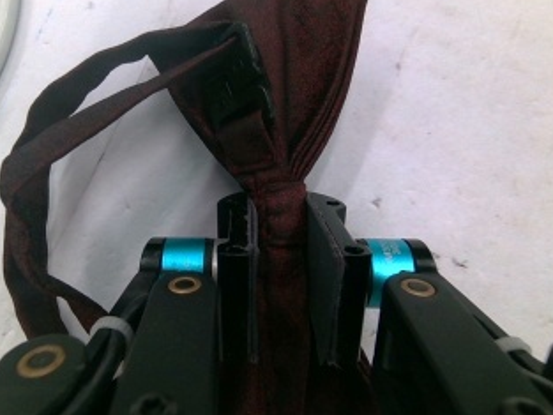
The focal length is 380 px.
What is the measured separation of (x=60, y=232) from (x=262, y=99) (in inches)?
2.95

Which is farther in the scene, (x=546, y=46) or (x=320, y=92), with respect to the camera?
(x=546, y=46)

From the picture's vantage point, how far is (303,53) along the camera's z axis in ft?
0.303

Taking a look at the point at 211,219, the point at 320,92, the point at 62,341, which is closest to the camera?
the point at 62,341

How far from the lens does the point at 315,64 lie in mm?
93

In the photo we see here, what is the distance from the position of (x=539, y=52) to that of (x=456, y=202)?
52mm

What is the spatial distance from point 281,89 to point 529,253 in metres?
0.087

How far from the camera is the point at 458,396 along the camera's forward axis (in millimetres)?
47

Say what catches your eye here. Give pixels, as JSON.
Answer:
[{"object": "dark red bow tie", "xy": [288, 101]}]

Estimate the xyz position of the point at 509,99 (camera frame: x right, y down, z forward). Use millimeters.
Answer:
(69, -32, 121)

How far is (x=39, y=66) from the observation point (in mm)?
114

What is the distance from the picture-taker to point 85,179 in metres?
0.113

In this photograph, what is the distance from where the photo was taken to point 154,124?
0.376 feet

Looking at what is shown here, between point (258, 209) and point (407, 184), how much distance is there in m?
0.051

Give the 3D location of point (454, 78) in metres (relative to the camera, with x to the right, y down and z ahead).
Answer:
(0.053, -0.039, 0.120)

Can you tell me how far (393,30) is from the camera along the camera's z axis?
120 millimetres

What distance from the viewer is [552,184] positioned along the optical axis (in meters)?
0.119

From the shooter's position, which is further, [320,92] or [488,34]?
[488,34]
